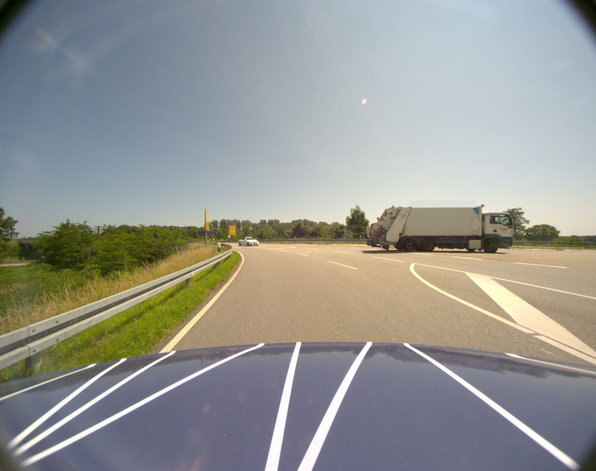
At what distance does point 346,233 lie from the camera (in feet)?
182

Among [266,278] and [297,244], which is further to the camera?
[297,244]

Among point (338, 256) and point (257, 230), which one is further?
point (257, 230)

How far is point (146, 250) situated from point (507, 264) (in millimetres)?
24696

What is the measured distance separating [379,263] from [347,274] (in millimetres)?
3779

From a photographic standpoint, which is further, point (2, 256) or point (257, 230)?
point (257, 230)

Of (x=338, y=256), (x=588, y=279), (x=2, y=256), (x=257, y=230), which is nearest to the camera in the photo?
(x=588, y=279)

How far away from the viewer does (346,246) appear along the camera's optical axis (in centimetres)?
2743

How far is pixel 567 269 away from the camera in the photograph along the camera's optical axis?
25.4ft

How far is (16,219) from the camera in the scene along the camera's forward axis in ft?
111

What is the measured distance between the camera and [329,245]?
3021cm

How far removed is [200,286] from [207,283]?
10.3 inches

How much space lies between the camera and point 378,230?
16461 mm

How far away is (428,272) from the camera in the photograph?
828 centimetres

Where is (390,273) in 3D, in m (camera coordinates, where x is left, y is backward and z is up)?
(-3.64, -8.38, -1.42)

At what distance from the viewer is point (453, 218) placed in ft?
50.5

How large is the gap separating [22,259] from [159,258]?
94.8 m

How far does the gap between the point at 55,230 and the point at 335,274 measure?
243 ft

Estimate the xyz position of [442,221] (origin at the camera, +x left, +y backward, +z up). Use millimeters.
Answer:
(-10577, -15470, 1221)

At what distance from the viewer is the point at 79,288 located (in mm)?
8275

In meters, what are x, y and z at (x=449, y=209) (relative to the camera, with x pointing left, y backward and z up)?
(-11.06, -15.42, 2.09)

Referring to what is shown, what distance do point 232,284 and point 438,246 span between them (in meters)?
17.5

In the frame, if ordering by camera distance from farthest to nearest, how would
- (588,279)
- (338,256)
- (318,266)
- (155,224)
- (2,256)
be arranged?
(2,256) > (155,224) > (338,256) > (318,266) > (588,279)
